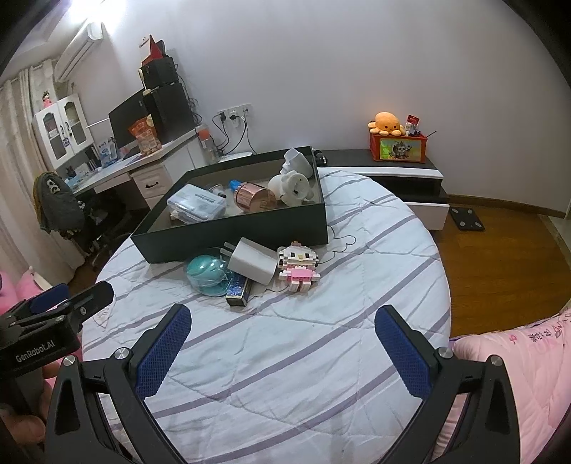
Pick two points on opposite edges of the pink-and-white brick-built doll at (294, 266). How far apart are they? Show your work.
Real span ≈ 4.0 cm
Edges: (279, 268), (316, 265)
Apparent span = √((316 − 279)² + (268 − 265)²) = 37 px
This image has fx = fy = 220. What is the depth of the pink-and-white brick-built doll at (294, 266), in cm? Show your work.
Distance from the camera = focal length × real span ÷ apparent span = 220 × 4.0 ÷ 37 = 23.8 cm
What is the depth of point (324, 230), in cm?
24.9
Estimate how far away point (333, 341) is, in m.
0.178
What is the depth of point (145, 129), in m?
0.930
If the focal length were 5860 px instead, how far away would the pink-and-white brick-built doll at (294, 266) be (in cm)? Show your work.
Distance from the camera = focal length × real span ÷ apparent span = 5860 × 4.0 ÷ 37 = 633.5 cm
